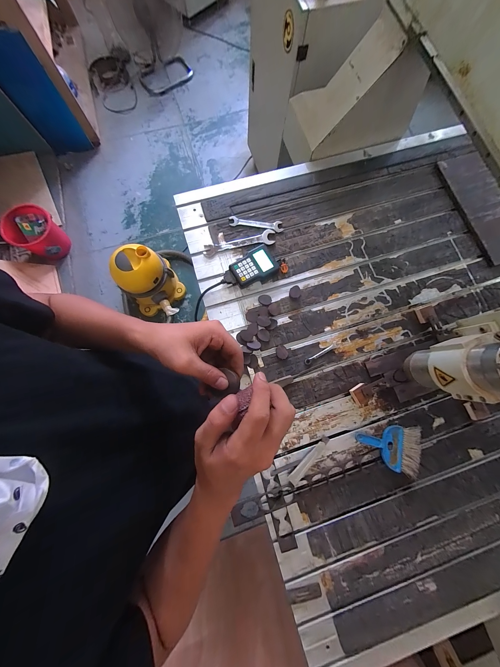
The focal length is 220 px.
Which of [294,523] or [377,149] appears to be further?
[377,149]

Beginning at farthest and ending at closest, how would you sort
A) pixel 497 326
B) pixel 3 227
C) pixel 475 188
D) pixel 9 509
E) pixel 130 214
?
pixel 130 214, pixel 3 227, pixel 475 188, pixel 497 326, pixel 9 509

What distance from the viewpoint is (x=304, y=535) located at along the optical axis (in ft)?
2.05

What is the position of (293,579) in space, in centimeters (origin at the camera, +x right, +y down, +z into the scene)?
(11.8, 66.0, 60.7)

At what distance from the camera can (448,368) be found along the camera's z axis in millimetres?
479

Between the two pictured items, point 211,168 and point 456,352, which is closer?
point 456,352

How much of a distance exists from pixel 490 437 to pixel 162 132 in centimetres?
269.6

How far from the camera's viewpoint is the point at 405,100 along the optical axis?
2.327ft

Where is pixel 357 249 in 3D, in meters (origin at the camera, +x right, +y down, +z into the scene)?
(0.386, -0.308, 0.774)

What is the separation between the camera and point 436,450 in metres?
0.67

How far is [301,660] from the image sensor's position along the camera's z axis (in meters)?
0.78

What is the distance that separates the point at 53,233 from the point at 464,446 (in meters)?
2.23

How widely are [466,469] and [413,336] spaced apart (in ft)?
1.35

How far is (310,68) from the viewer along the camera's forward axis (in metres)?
0.94

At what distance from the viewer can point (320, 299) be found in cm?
74.0

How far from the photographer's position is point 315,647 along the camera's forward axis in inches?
22.83

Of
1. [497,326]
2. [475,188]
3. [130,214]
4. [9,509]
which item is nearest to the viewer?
[9,509]

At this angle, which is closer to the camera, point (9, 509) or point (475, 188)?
point (9, 509)

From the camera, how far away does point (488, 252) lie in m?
0.78

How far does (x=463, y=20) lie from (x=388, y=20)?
0.855 feet

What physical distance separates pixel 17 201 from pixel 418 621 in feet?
9.38

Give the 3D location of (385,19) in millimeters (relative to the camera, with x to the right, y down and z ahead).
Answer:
(384, -889, 589)

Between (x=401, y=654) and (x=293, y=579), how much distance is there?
1.000 feet
